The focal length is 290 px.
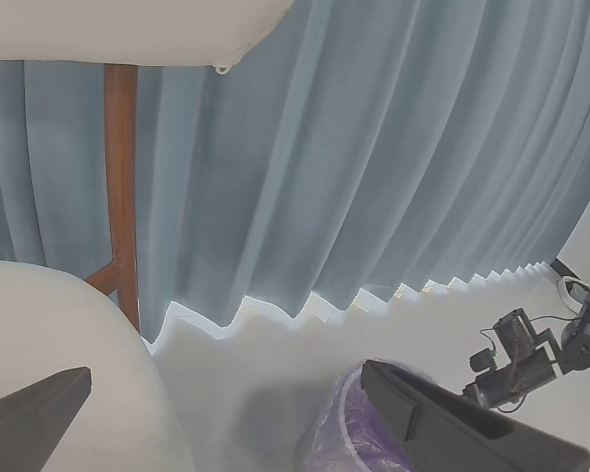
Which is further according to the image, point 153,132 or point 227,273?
point 227,273

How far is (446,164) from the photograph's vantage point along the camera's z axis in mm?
765

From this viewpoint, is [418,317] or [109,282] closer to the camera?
[109,282]

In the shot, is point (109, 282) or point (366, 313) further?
point (366, 313)

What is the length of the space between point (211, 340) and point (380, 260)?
56.2 centimetres

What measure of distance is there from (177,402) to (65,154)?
1.722ft

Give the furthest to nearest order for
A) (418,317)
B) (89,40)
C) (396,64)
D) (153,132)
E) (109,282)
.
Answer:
(418,317) → (396,64) → (153,132) → (109,282) → (89,40)

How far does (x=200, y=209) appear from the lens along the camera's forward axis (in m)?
0.551

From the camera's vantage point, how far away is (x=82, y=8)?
0.354 feet

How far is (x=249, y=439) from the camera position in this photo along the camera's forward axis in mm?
528

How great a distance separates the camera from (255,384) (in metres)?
0.638

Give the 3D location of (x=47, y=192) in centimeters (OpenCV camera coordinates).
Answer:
(-34.7, -6.2, 31.7)

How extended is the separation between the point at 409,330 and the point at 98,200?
0.974 meters

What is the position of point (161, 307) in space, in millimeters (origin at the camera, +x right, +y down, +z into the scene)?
(-283, 160, 583)

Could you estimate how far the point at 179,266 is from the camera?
2.068 feet

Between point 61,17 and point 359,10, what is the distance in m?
0.518

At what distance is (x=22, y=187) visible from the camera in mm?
295

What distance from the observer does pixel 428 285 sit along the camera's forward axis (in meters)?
1.222

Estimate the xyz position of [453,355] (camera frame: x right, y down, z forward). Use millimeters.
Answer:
(546, 394, 932)

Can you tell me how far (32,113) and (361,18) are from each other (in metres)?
0.558

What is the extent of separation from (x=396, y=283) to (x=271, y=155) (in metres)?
0.660

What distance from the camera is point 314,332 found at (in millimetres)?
826

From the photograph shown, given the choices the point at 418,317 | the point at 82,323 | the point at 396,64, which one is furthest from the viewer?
the point at 418,317
